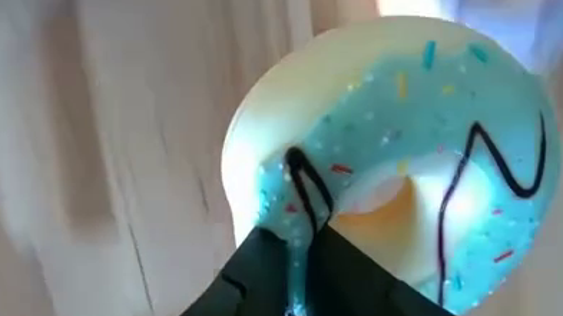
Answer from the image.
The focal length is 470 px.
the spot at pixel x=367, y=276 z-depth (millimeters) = 76
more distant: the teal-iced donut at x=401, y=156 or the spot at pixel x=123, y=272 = spot at pixel x=123, y=272
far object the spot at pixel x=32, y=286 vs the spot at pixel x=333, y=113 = spot at pixel x=32, y=286
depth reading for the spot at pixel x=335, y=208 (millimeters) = 94
